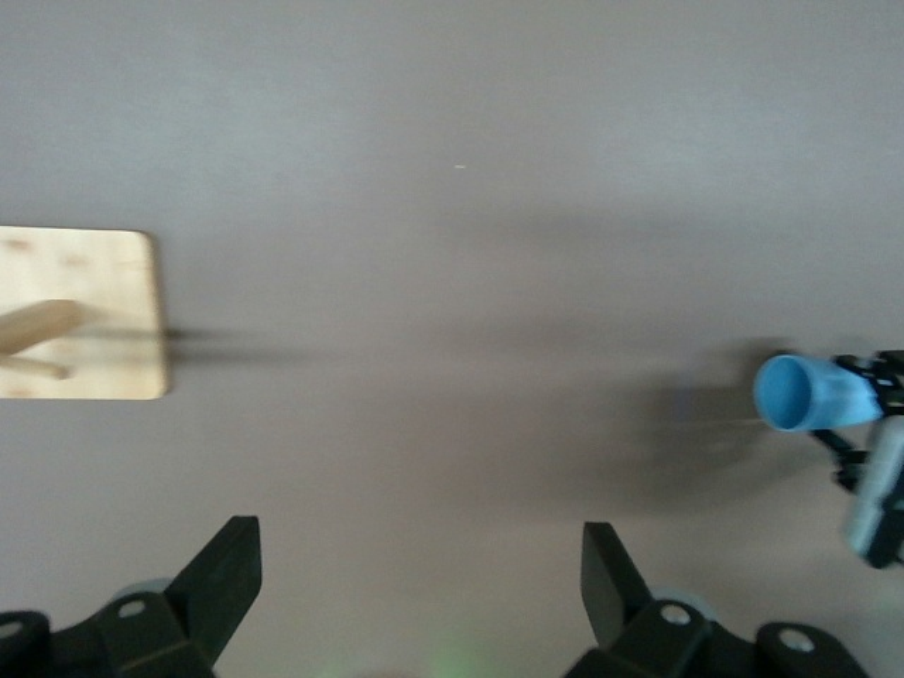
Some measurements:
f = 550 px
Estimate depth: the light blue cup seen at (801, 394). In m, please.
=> Roughly 0.548m.
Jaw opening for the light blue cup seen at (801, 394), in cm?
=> Approximately 6.6cm.
